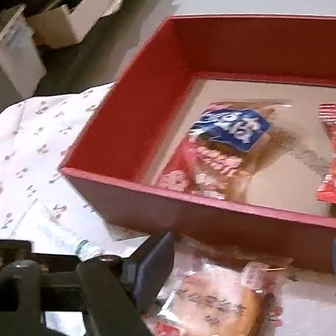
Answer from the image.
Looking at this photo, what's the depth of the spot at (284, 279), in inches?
9 inches.
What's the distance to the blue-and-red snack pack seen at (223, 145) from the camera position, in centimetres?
29 centimetres.
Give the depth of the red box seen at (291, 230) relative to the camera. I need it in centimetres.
19 centimetres.
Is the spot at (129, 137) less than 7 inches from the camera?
No.
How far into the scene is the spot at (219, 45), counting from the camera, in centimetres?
35 centimetres.
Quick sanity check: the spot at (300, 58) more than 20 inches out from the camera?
No.
